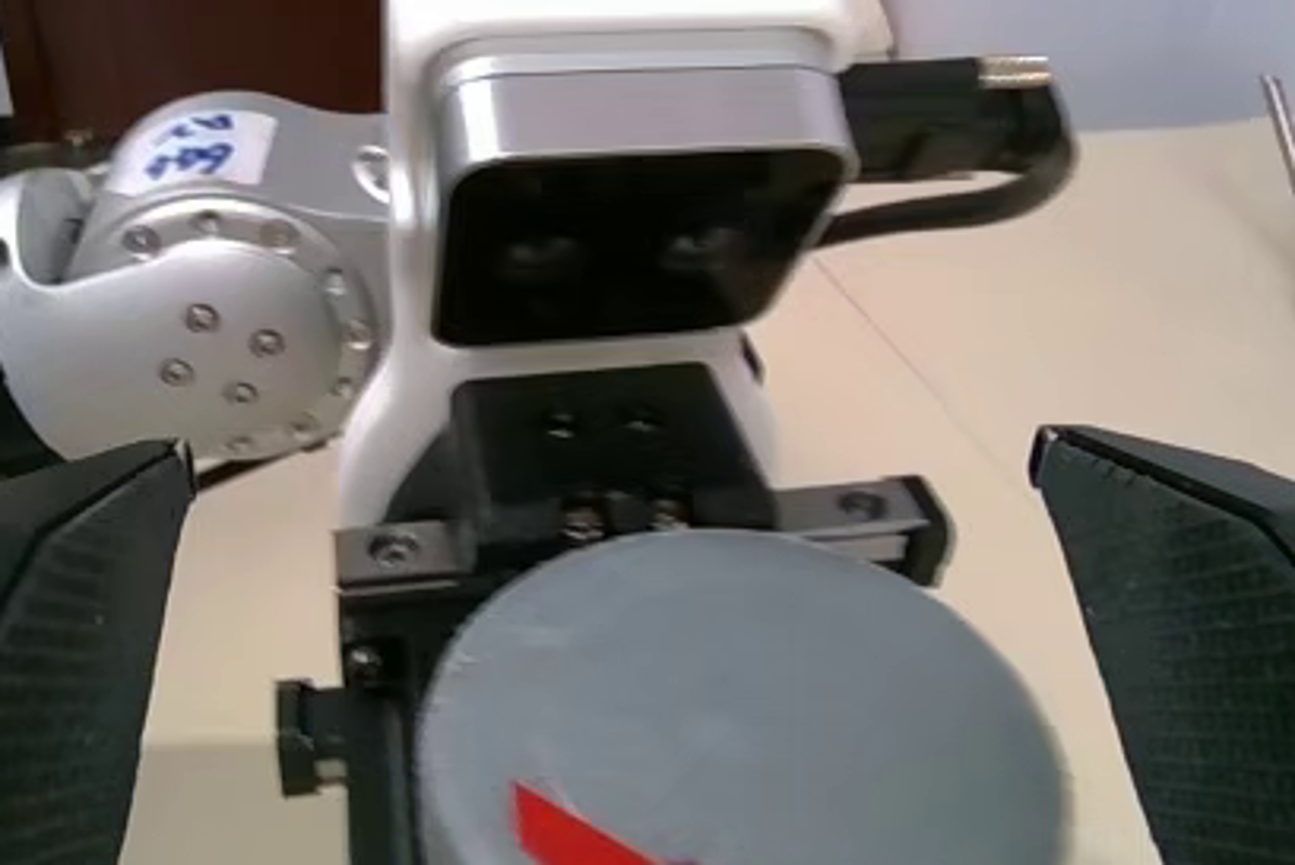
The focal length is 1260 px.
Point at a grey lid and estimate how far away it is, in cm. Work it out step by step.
Location: (755, 704)
Opposite edges: (422, 815), (1062, 815)
Apparent size = 1062 − 422 = 640 px
True size ≈ 4.0 cm
Distance = focal length × true size ÷ apparent size = 1260 × 4.0 ÷ 640 = 7.9 cm
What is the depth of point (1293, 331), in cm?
59.3
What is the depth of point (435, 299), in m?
0.131
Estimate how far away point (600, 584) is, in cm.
9.5
